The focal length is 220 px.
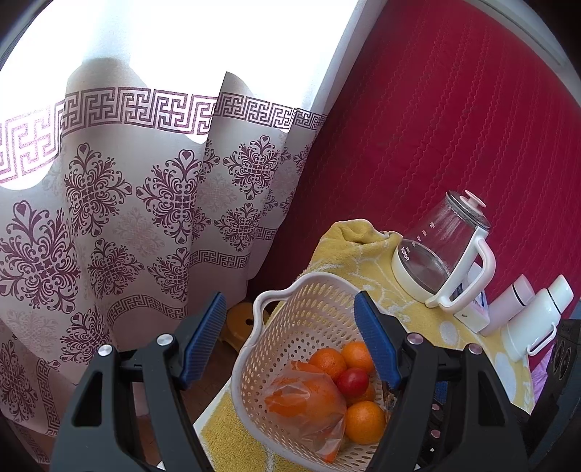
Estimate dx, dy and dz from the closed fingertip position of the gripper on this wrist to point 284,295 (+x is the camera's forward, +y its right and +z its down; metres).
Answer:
(0.034, -0.002, 0.008)

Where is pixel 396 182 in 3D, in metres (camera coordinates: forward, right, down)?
(0.713, 0.386, -0.196)

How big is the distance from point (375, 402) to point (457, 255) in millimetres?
269

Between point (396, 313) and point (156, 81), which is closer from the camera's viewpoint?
point (156, 81)

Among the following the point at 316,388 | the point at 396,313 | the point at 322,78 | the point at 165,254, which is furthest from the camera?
the point at 322,78

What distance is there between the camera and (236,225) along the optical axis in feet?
1.75

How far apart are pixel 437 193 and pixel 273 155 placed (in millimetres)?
602

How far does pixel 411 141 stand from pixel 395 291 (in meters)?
0.59

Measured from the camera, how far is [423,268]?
33.2 centimetres

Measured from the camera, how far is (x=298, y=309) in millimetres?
210

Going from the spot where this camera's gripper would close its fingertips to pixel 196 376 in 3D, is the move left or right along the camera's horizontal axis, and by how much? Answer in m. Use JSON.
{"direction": "left", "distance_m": 0.034}

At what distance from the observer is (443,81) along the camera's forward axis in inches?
20.89

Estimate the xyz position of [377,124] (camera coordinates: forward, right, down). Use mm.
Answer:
(688, 324, -408)

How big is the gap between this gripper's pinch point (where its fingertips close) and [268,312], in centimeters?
4.3

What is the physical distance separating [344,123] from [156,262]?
0.75 m

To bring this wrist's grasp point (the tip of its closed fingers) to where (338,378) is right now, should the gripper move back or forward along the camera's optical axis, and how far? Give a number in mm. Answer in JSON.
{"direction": "forward", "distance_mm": 30}

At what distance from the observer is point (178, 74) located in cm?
18.0

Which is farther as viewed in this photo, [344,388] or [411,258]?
[411,258]

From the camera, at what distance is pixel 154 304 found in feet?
1.33

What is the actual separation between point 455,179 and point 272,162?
0.66 metres

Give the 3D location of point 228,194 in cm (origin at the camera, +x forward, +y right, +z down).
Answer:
(48.2, -13.4, -9.6)

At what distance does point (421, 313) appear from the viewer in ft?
1.05

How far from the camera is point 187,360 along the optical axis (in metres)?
0.07

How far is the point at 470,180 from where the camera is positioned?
0.59 metres

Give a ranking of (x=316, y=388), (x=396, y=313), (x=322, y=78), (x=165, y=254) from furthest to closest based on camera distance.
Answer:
(x=322, y=78)
(x=165, y=254)
(x=396, y=313)
(x=316, y=388)

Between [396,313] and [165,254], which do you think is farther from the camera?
[165,254]

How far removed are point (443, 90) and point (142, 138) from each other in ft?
3.05
